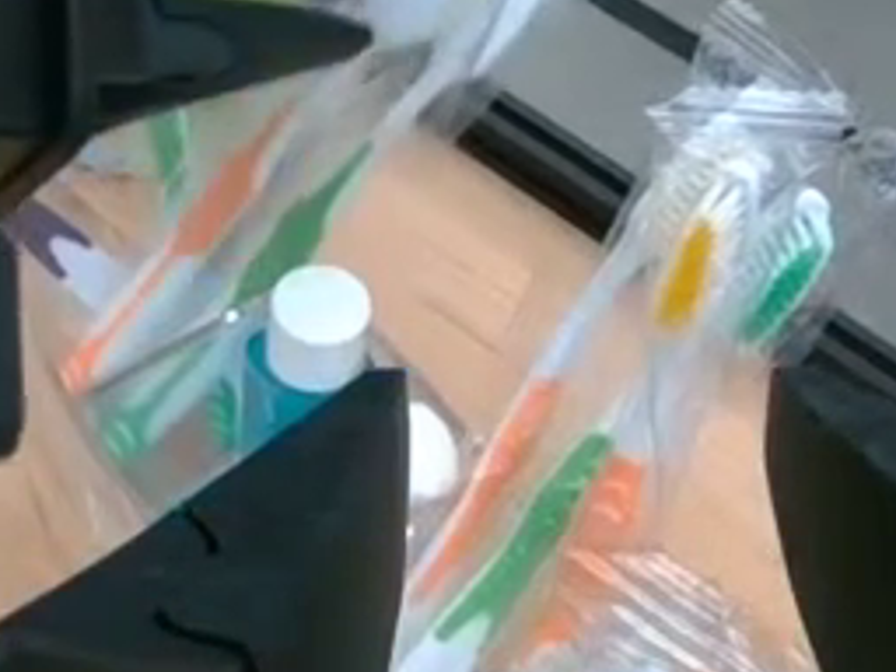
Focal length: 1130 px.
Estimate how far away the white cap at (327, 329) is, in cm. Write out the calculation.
Actual span: about 2.1 cm
Edge pixels: (271, 329), (369, 329)
Span in pixels = 369 - 271 = 98 px
Depth = focal length * actual span / span in pixels = 1130 * 2.1 / 98 = 24.2 cm
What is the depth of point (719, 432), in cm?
36.5
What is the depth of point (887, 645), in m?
0.081
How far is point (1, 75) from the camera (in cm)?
16.0
